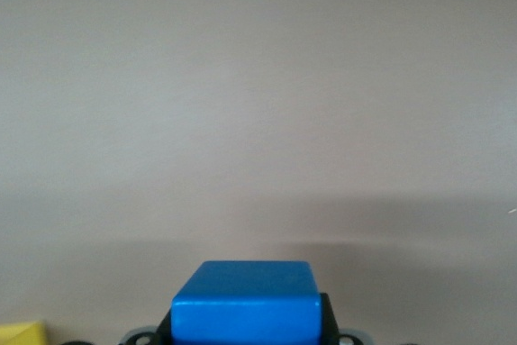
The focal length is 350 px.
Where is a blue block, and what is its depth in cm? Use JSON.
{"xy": [246, 317], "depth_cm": 11.7}
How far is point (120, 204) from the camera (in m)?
0.284
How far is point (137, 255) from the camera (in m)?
0.287
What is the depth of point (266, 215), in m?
0.280
